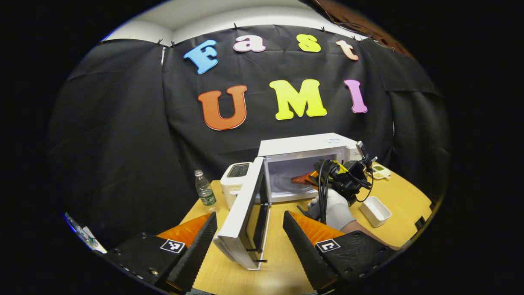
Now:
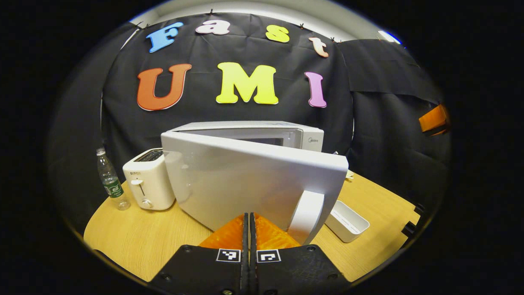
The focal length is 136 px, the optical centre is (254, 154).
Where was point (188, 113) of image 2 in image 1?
[253, 130]
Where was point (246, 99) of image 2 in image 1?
[300, 114]
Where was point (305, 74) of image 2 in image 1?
[345, 82]
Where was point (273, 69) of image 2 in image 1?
[317, 82]
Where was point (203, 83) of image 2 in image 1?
[261, 103]
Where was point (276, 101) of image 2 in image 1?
[325, 112]
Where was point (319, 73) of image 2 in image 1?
[355, 79]
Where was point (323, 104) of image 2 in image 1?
[365, 110]
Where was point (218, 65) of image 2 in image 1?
[270, 84]
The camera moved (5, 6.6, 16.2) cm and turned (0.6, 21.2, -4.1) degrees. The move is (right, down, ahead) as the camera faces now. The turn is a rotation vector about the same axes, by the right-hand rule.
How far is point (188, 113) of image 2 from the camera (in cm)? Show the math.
In image 1: (253, 130)
Lens distortion: too large to triangulate
Depth ≈ 59.0 cm
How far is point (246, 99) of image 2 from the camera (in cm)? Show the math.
In image 1: (300, 114)
Lens distortion: too large to triangulate
Depth ≈ 67.0 cm
